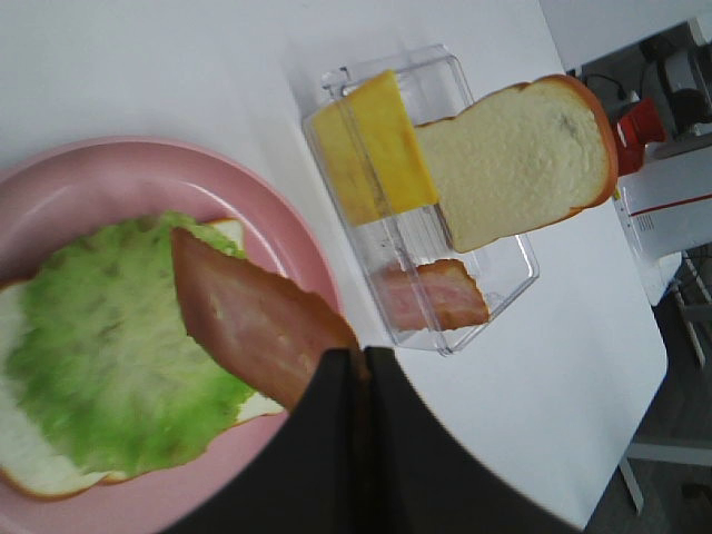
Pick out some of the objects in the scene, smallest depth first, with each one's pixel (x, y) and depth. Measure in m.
white bread slice: [28, 462], 0.217 m
green lettuce leaf: [106, 364], 0.238 m
pink plate: [53, 198], 0.251 m
yellow cheese slice: [376, 167], 0.334 m
white bread slice: [522, 158], 0.383 m
clear plastic container: [433, 86], 0.431 m

